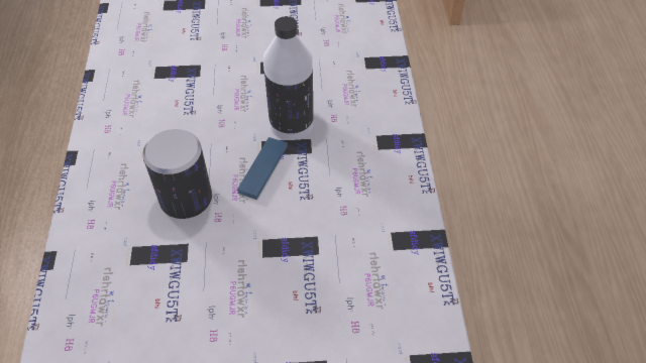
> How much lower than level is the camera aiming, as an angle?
53 degrees
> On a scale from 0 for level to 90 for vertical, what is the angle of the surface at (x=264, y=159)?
0 degrees
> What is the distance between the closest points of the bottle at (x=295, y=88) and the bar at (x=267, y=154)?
12 mm
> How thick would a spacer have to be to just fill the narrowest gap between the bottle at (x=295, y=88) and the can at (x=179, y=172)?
131 mm
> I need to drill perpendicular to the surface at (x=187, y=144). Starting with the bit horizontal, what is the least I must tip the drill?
90 degrees
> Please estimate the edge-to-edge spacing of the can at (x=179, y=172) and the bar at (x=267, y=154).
35 mm
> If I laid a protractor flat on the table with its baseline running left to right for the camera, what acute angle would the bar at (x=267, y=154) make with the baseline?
68 degrees
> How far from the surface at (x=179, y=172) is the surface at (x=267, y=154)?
173 mm
